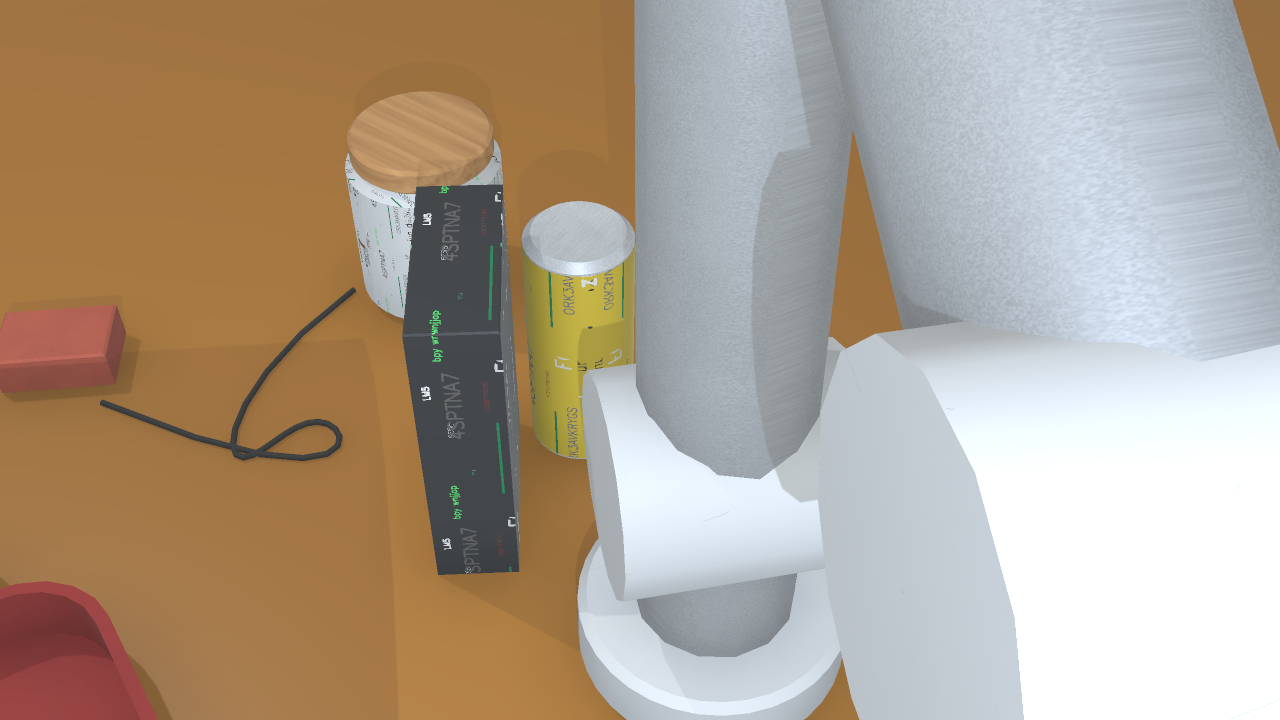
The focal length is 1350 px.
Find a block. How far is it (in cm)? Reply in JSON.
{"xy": [60, 348], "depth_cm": 72.4}
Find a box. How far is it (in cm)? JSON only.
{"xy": [464, 376], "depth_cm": 55.7}
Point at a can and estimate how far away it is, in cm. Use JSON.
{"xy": [575, 311], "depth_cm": 62.7}
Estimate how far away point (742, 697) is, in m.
0.57
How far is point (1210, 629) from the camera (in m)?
0.19
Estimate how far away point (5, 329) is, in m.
0.73
